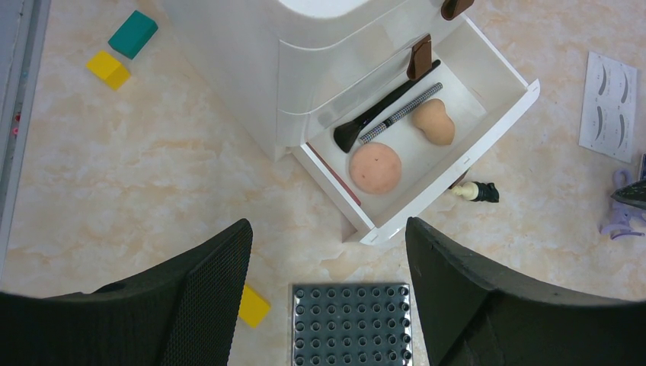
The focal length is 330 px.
**Which image direction, right or left, takes a centred tool toward the egg-shaped sponge?**
Right

**If I poke the open drawer @ <426, 194> on its right side, will it slide toward the centre of the photo?**
Yes

**Say the egg-shaped sponge is blown leftward. Does it drift toward the middle or the edge of the image?**
The middle

